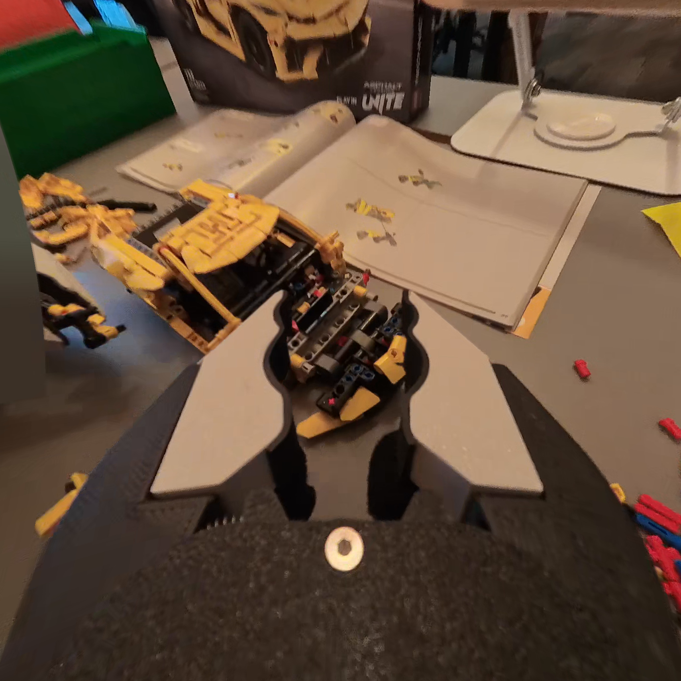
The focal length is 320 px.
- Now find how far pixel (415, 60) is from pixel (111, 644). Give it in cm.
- 47.0 centimetres
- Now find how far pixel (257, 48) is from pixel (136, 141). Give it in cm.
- 22.4 centimetres
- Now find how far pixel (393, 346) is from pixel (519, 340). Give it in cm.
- 9.0 centimetres
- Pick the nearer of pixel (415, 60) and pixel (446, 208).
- pixel (446, 208)
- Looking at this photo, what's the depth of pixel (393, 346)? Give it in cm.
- 17.9 centimetres
